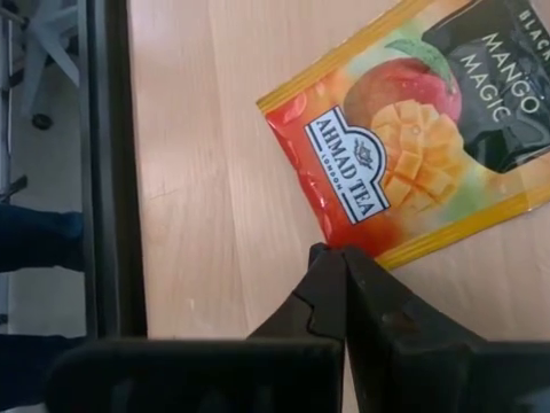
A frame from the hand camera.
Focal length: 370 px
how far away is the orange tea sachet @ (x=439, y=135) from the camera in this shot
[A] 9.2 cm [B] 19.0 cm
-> A
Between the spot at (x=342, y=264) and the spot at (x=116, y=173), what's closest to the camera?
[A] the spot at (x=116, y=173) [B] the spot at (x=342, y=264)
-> B
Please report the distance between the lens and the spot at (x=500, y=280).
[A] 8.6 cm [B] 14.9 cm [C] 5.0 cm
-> A
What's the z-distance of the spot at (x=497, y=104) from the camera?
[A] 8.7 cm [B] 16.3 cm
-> A
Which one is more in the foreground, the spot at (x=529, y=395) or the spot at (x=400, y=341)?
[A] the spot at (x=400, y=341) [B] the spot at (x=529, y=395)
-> B
